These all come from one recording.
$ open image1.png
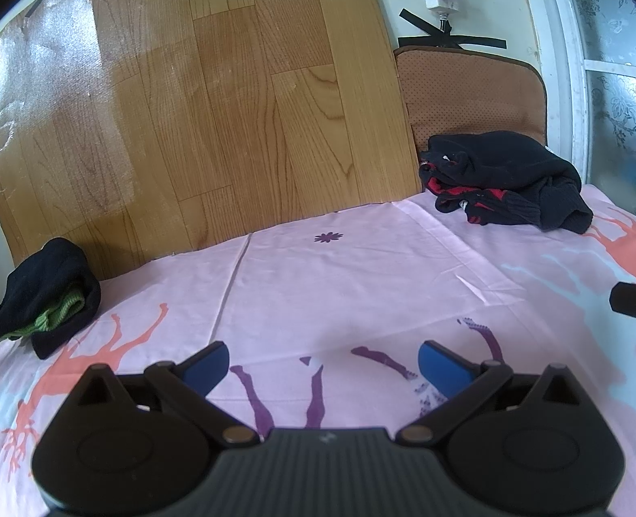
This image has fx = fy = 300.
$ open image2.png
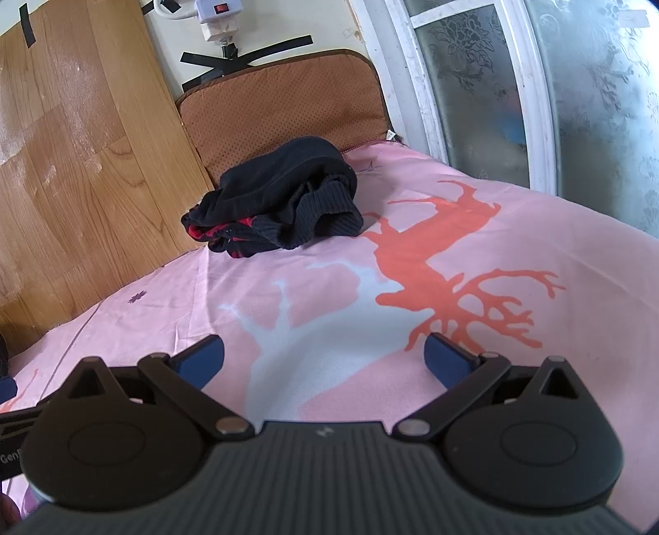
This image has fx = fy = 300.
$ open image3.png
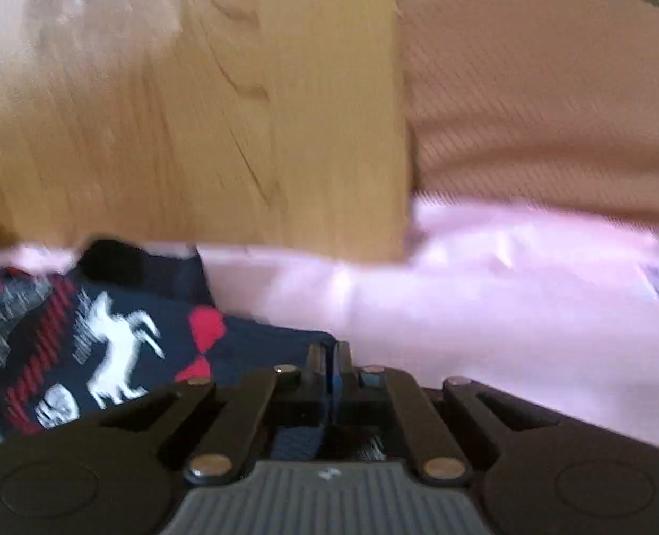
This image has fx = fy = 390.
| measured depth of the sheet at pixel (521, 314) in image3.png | 0.226 meters |
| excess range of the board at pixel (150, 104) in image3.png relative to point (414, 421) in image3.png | 0.264 meters |
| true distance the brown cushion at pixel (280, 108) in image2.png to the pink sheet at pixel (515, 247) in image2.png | 0.395 meters |
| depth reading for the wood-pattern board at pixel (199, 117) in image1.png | 0.355 meters |
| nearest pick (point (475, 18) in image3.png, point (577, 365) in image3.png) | point (577, 365) in image3.png |
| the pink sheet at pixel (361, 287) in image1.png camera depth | 0.243 meters |
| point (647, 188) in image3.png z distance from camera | 0.295 meters |
